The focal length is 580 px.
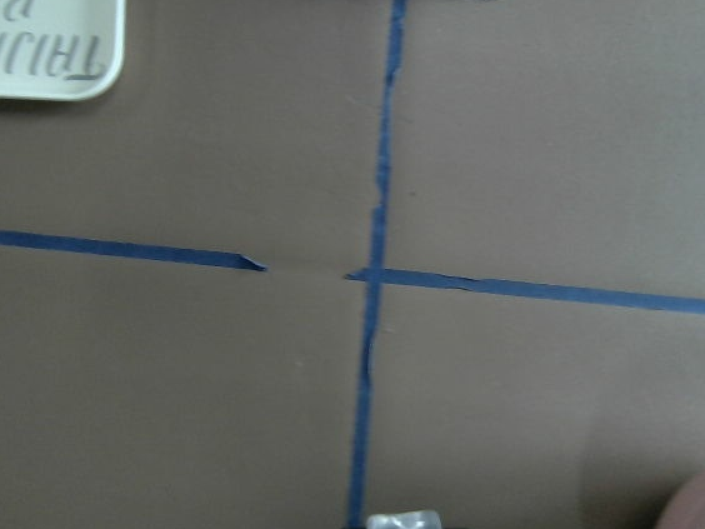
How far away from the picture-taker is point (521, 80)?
1.283ft

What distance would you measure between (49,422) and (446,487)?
26.9cm

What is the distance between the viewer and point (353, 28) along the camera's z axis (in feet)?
1.285

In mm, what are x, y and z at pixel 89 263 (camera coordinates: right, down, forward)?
(-177, -1, 390)

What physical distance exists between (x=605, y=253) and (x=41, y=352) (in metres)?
0.385

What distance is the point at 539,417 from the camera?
0.389m

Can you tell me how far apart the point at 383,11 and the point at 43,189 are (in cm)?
26.0

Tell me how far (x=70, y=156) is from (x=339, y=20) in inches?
8.05

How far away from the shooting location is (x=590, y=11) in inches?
15.40

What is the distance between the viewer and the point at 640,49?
39.1cm

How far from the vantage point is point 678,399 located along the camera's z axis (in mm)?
388

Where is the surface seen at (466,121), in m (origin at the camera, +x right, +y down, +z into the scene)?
(0.078, -0.097, 0.391)

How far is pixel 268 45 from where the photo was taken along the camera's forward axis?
39.2cm

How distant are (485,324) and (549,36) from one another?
0.201 meters

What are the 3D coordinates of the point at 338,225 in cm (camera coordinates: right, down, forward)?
(-1.0, -2.6, 39.0)

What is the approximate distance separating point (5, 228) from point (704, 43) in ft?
1.616

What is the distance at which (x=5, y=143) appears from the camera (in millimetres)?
391

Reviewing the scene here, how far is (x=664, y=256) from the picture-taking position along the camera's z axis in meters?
0.390
